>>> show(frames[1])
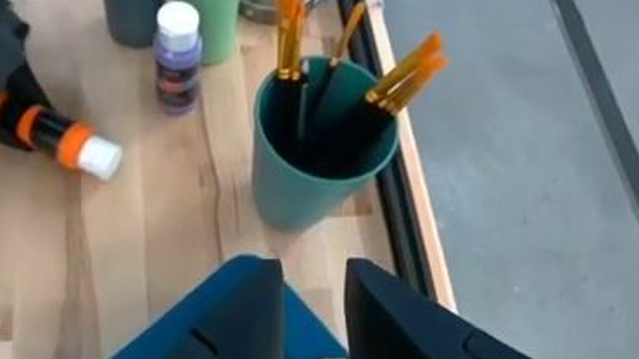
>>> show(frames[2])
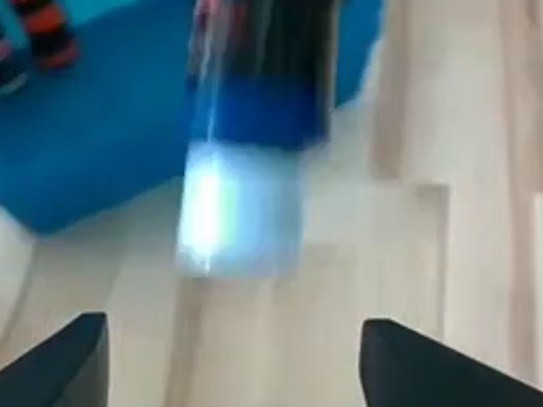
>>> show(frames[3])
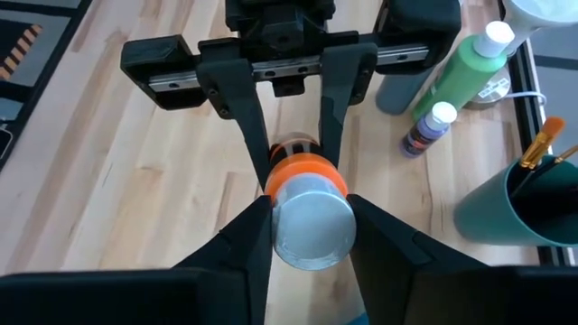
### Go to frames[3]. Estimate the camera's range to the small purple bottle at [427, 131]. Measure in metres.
I'd estimate 0.34 m.

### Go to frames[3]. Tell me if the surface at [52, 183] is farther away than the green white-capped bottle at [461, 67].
yes

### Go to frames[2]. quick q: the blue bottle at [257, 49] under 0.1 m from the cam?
no

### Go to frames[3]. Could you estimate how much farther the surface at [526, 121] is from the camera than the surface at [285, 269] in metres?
That's about 0.05 m.

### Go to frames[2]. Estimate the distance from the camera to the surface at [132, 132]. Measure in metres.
Roughly 0.36 m from the viewpoint.

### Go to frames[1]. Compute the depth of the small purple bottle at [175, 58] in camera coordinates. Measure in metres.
Approximately 0.38 m.

